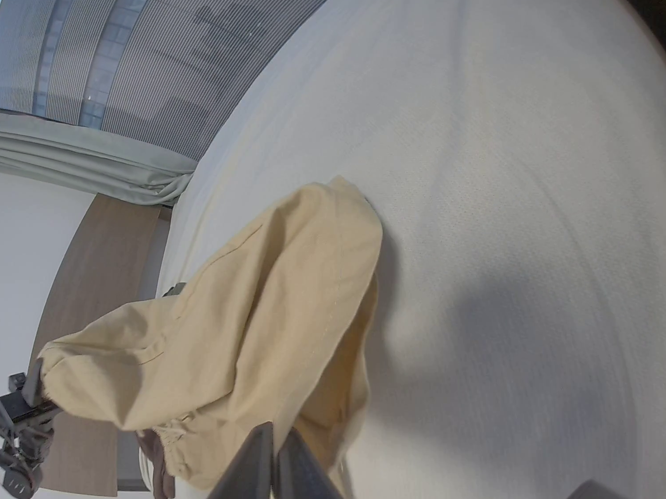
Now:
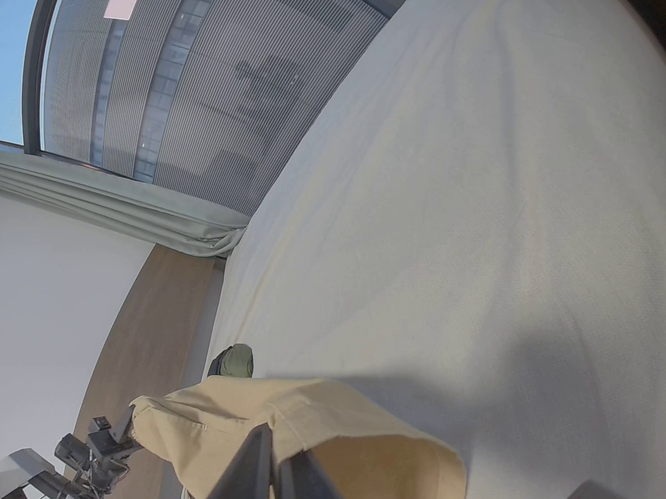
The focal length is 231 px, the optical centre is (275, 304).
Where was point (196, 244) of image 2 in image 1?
[140, 192]
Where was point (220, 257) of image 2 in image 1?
[166, 206]
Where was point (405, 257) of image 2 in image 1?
[343, 150]
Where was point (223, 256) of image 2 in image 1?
[169, 204]
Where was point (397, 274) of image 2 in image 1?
[335, 166]
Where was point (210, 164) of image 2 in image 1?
[157, 106]
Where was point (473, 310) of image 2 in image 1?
[415, 180]
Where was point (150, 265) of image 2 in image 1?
[91, 216]
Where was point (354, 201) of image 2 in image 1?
[297, 116]
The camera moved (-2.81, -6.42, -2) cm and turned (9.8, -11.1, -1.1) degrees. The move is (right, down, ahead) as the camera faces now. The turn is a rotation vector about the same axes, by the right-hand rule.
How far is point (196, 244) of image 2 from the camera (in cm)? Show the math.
Same point in image 1: (140, 192)
Lens distortion: too large to triangulate
Depth ≈ 126.5 cm
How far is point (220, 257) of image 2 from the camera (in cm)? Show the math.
Same point in image 1: (166, 206)
Lens distortion: too large to triangulate
Depth ≈ 145.0 cm
